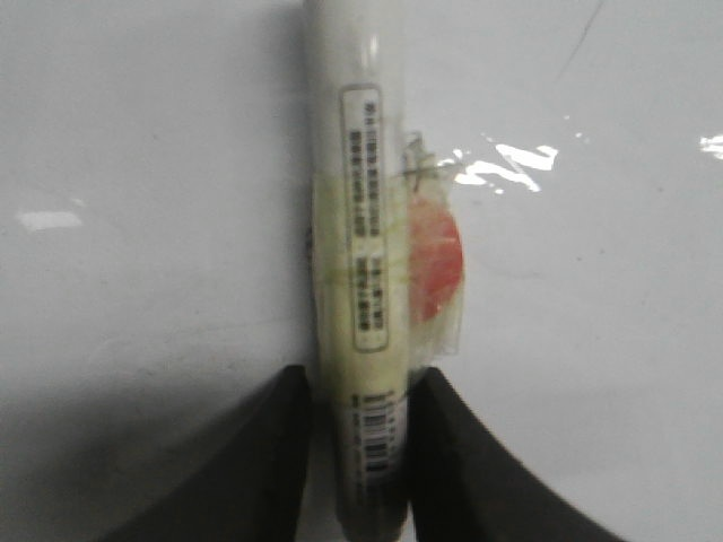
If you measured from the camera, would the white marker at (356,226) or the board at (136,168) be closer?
The white marker
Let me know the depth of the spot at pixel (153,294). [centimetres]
11.5 centimetres
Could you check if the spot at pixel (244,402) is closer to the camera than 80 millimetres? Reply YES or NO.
NO
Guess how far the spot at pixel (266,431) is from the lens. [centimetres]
8.5 centimetres
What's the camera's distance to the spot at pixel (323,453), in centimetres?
11.8 centimetres
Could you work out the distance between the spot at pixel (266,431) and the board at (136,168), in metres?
0.058 metres
